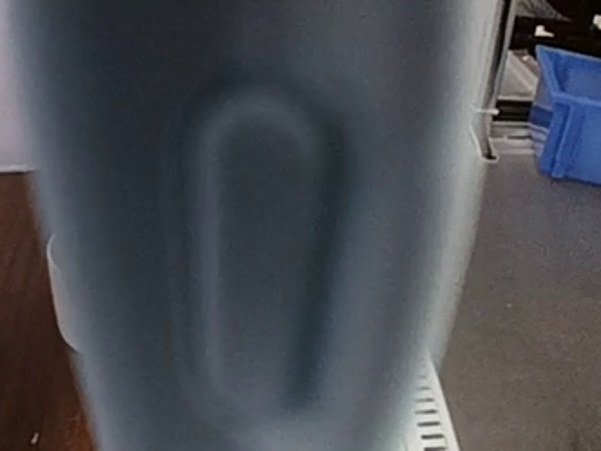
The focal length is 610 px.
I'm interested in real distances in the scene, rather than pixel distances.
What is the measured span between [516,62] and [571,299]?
1.898 feet

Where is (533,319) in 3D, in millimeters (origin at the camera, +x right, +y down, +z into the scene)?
(215, 84, 530)

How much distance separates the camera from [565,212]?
663 mm

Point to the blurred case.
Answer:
(248, 234)

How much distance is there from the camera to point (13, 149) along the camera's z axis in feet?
2.366

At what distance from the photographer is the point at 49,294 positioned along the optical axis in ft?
1.697

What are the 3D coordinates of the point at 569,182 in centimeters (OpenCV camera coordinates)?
(33.6, -5.4, 71.3)

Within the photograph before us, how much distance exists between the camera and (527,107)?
85.1 cm

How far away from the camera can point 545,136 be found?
0.698m

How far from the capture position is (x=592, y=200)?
689 millimetres

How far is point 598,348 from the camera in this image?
1.658 ft

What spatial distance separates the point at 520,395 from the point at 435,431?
0.085 metres

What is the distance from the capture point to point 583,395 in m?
0.463
